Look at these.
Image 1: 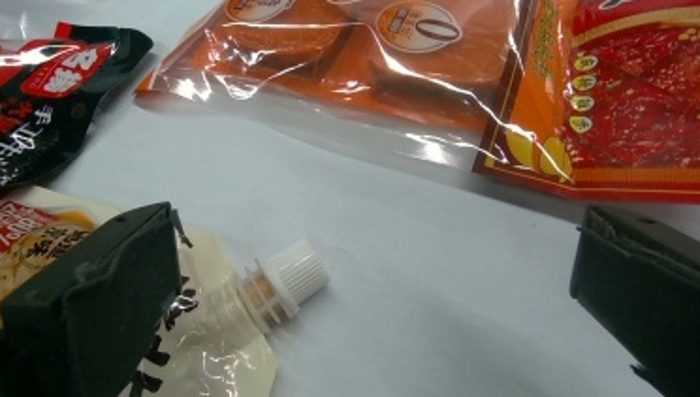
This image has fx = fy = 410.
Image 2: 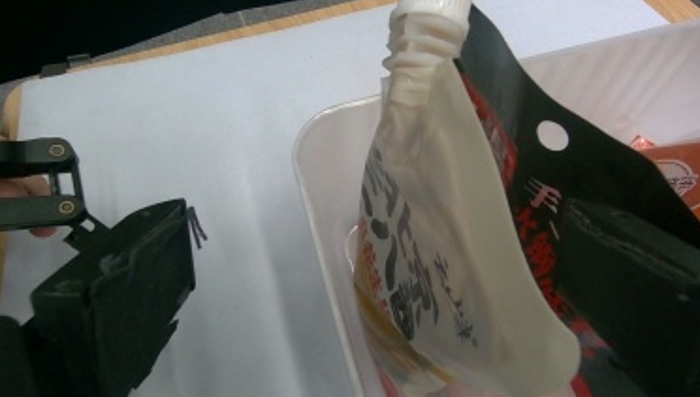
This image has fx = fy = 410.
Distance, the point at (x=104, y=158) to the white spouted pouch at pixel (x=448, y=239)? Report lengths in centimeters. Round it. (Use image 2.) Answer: 27 cm
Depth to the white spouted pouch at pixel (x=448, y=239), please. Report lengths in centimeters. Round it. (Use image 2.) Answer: Approximately 8 cm.
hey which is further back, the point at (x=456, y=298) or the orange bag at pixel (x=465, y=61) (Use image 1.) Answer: That would be the orange bag at pixel (x=465, y=61).
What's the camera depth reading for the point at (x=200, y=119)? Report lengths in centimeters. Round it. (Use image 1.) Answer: I'd say 20 cm.
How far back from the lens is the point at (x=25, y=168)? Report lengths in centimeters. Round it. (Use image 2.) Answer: It's roughly 16 cm from the lens.
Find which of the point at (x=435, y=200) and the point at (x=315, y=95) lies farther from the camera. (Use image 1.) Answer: Farther: the point at (x=315, y=95)
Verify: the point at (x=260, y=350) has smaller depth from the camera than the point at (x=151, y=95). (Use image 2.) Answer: yes
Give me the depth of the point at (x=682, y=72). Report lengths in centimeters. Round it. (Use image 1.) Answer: 15 cm.
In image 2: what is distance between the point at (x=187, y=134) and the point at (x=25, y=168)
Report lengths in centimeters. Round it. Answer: Just about 13 cm.
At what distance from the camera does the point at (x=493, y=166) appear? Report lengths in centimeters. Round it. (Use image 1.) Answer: Looks like 15 cm.
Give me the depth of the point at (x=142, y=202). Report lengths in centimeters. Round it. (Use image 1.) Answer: Its depth is about 17 cm.
